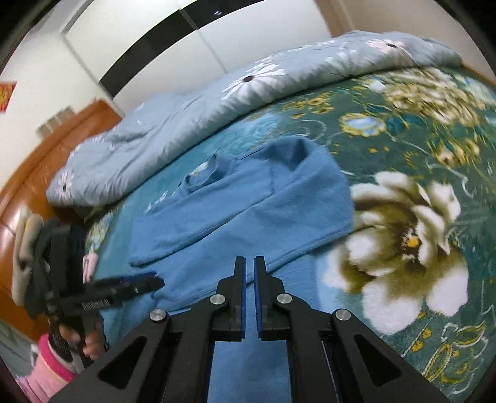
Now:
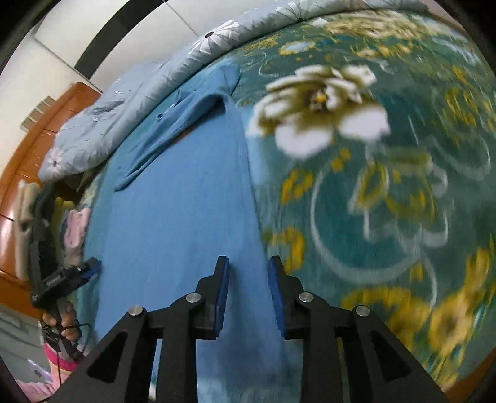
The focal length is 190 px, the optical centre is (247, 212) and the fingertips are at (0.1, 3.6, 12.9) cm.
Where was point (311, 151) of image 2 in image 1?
[398, 327]
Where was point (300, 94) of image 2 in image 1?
[388, 227]
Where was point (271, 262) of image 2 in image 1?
out of view
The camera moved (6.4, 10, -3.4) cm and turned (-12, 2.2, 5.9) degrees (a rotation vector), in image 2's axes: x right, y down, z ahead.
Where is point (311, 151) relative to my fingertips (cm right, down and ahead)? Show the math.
Same point in image 1: (398, 327)
Lens distortion: too large to triangulate
Estimated depth ≈ 13.9 cm
Right of the camera ≈ 5.0 cm
Down from the camera ≈ -4.9 cm
Offset = (right, down, depth) − fingertips = (5.0, -4.9, 13.9) − (0.1, 3.6, 12.9) = (4.9, -8.5, 1.0) cm
Is that point where the fingertips would close? no
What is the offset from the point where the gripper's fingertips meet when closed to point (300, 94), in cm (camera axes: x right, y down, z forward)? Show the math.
Same point in image 1: (388, 227)
Lens distortion: too large to triangulate
Estimated depth ≈ 17.3 cm
Right of the camera ≈ 5.8 cm
Down from the camera ≈ -12.9 cm
Offset = (right, down, depth) − fingertips = (5.8, -12.9, 17.3) − (0.1, 3.6, 12.9) = (5.7, -16.5, 4.4) cm
Is that point where the fingertips would close? no
